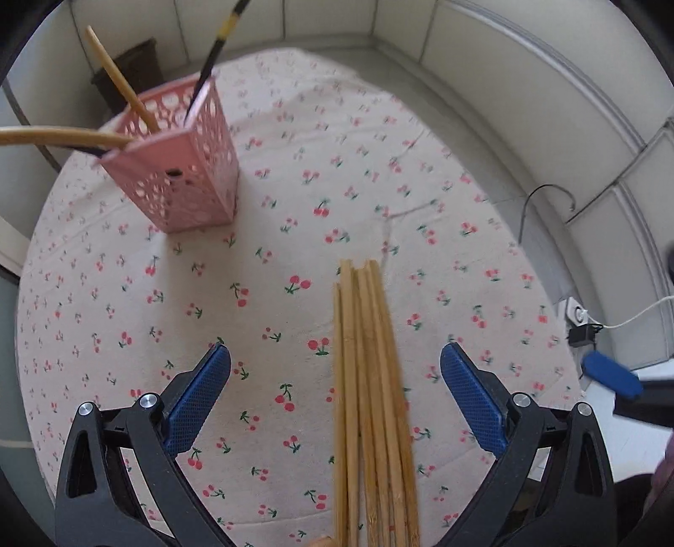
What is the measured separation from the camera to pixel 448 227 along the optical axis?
20.5cm

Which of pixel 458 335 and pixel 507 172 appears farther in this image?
pixel 507 172

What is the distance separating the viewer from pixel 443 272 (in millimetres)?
189

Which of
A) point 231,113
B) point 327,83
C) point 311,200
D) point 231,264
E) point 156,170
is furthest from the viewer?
point 327,83

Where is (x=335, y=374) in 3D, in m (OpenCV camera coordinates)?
(0.000, 0.063, 0.156)

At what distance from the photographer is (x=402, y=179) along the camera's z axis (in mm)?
220

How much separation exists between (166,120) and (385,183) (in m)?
0.191

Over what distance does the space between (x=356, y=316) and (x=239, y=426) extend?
0.363ft

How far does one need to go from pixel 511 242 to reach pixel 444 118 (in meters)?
0.703

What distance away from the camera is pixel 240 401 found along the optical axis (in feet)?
0.488

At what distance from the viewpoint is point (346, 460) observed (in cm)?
13.5

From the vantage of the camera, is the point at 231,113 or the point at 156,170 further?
the point at 231,113

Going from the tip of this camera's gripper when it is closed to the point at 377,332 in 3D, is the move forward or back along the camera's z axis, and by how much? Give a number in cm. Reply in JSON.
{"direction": "forward", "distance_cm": 3.7}

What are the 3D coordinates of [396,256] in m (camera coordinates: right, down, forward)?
(0.045, -0.014, 0.192)

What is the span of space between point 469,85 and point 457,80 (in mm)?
60

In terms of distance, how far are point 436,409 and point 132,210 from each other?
0.319m

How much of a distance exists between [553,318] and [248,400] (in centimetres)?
26.7

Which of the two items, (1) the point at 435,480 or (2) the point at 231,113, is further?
(2) the point at 231,113

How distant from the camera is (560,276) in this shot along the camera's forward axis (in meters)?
0.501

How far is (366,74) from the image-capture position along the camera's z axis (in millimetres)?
758

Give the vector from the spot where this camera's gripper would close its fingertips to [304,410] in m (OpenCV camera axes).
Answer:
(-0.020, 0.052, 0.019)

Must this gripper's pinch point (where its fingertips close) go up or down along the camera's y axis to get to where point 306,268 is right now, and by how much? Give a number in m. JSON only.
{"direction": "up", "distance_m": 0.039}

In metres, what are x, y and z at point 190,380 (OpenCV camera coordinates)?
(-0.053, 0.038, 0.078)

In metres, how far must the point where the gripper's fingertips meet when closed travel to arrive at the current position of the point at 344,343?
0.034

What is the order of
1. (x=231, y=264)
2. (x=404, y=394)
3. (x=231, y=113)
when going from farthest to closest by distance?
(x=231, y=113) > (x=231, y=264) > (x=404, y=394)

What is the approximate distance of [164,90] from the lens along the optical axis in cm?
12.1

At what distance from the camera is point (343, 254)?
0.622ft
